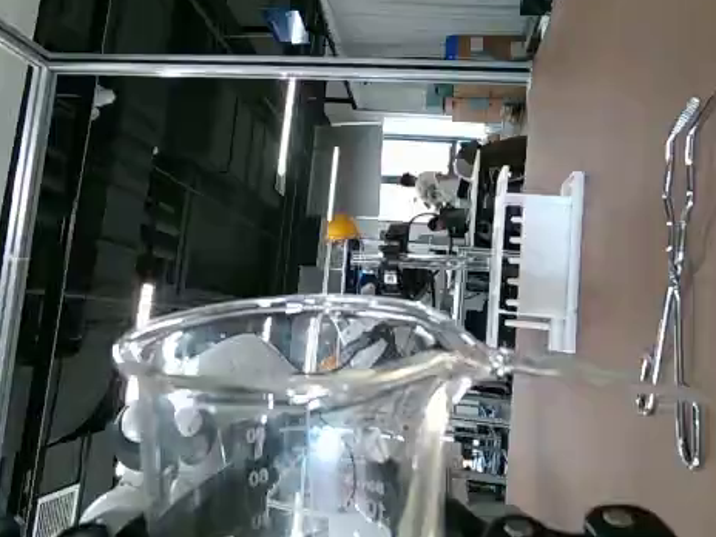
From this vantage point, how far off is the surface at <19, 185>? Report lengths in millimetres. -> approximately 1360mm
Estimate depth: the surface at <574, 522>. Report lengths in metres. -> approximately 0.652m
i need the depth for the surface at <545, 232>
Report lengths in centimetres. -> approximately 73.5cm
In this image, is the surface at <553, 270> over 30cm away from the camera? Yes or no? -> yes
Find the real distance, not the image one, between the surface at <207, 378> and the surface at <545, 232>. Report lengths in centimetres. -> approximately 67.8cm
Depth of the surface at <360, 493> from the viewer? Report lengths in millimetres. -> approximately 116mm
